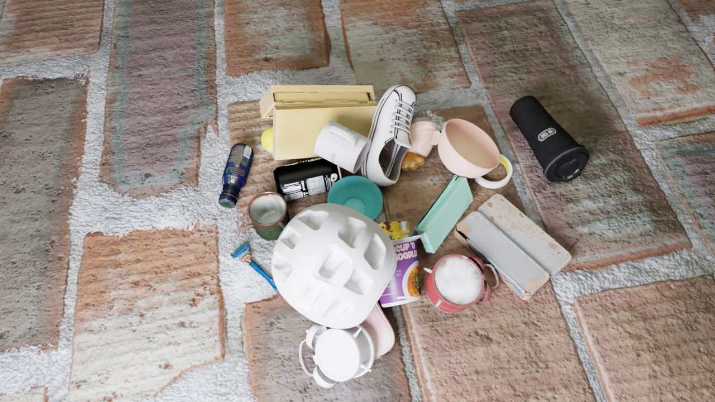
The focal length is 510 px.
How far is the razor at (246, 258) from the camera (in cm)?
109.3
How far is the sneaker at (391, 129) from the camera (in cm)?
116.2
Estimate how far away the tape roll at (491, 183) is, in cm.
120.9
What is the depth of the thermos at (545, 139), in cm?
121.1
